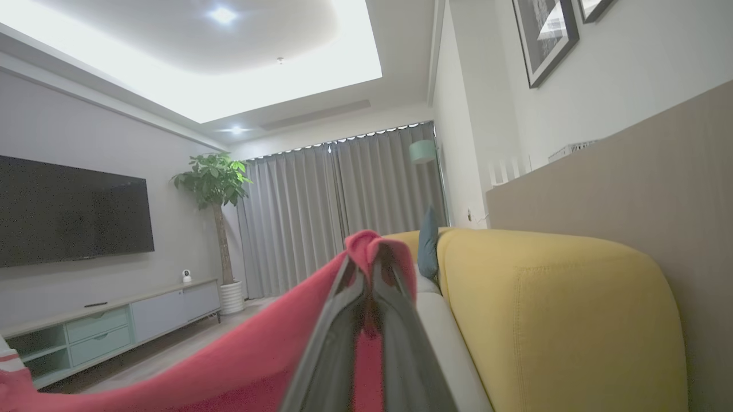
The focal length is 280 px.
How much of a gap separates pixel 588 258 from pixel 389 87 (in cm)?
328.9

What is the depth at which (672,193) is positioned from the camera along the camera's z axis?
46.9cm

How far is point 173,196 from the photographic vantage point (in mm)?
3068

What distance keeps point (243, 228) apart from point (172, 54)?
237.3 cm

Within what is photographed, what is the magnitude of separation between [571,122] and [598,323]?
1.048 meters

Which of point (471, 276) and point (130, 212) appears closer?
point (471, 276)

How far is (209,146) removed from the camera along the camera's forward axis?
3755 mm

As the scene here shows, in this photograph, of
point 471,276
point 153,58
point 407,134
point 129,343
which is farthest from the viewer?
point 407,134

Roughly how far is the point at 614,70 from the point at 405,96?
2.924m

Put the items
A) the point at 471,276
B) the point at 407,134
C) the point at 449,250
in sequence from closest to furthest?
the point at 471,276
the point at 449,250
the point at 407,134

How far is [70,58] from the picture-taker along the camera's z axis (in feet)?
6.678

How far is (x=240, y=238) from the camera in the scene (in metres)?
4.152

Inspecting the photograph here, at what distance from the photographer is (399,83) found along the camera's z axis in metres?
3.229

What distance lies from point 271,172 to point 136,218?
1.880 metres

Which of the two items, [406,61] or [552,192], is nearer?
[552,192]

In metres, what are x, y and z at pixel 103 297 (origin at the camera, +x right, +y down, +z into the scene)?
(-2.156, 0.568, 2.234)

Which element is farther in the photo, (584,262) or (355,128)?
(355,128)

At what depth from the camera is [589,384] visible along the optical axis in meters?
0.466

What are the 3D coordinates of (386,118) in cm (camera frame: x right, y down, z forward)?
(27.0, -148.9, 381.1)

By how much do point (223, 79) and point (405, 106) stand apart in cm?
219.9

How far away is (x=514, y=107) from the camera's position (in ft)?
5.699

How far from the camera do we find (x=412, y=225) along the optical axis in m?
3.777

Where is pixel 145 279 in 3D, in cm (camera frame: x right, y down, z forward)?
(-209.1, 48.1, 261.3)
